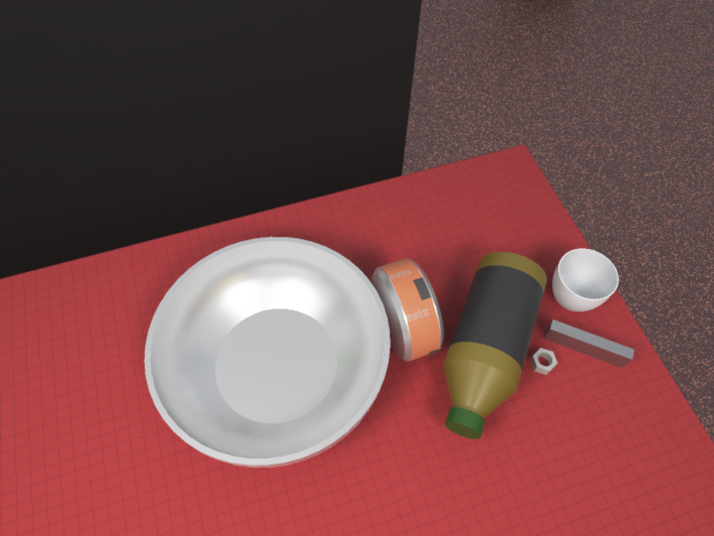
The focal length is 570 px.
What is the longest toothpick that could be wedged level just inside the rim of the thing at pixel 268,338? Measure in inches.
Approx. 7.5 inches
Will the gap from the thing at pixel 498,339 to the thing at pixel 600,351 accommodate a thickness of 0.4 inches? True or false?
True
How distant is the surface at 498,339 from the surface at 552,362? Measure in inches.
Approx. 3.1 inches
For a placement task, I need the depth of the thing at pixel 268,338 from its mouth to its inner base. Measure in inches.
Approx. 2.2 inches
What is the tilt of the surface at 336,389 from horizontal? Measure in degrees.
Approx. 28°
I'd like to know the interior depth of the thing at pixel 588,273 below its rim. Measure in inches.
Approx. 1.3 inches
